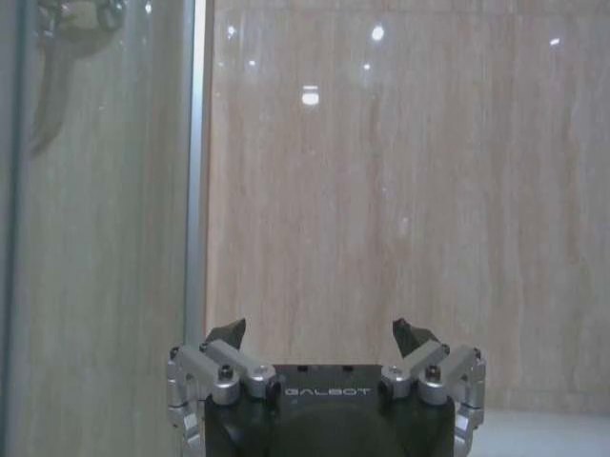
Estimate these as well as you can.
Input: Checking: how far is the point at column 213, row 75 from my camera right now?
1) 63.5 centimetres
2) 29.1 centimetres
Output: 1)
Input: Range to the point at column 292, row 200?
1) 40.0 centimetres
2) 25.7 centimetres
3) 62.1 centimetres
Output: 3)
Input: Tell me the distance from the camera to the point at column 445, row 316.
1) 112.2 centimetres
2) 61.8 centimetres
Output: 2)
Input: Tell me how far into the scene the point at column 369, row 302 sits, measured from the camera.
1) 91.0 centimetres
2) 41.5 centimetres
3) 61.5 centimetres
4) 134.7 centimetres
Output: 3)
Input: What depth would a depth sensor at the camera report for the point at column 204, row 239?
1) 59.8 centimetres
2) 17.7 centimetres
3) 32.5 centimetres
4) 9.6 centimetres
Output: 1)
